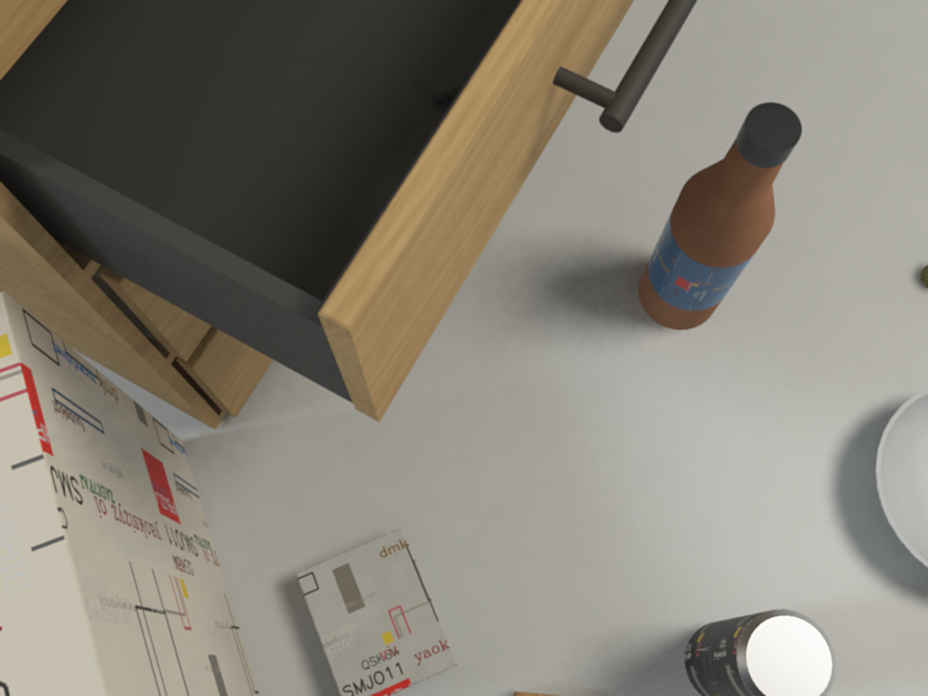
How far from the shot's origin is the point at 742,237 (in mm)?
570

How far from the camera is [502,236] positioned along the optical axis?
0.734m

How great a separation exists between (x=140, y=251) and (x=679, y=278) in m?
0.379

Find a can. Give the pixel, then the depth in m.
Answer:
[761,656], 0.507 m

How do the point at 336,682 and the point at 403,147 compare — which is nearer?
the point at 403,147

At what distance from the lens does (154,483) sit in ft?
1.817

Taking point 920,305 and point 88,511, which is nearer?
point 88,511

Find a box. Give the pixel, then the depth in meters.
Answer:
(376,618), 0.614 meters

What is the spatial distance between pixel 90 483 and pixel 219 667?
168 millimetres

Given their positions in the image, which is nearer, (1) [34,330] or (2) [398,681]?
(1) [34,330]

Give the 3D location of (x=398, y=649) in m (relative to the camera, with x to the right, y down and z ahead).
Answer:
(-0.042, 0.193, 0.608)

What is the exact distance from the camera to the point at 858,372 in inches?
27.53

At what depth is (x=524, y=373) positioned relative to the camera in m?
0.698

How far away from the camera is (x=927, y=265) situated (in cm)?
72.0

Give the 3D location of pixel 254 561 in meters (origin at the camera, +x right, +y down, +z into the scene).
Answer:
(-0.144, 0.147, 0.653)

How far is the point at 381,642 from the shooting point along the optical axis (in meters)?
0.610

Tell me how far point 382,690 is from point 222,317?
1.018 feet

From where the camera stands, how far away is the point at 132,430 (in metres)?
0.549

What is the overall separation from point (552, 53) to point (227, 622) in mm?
421
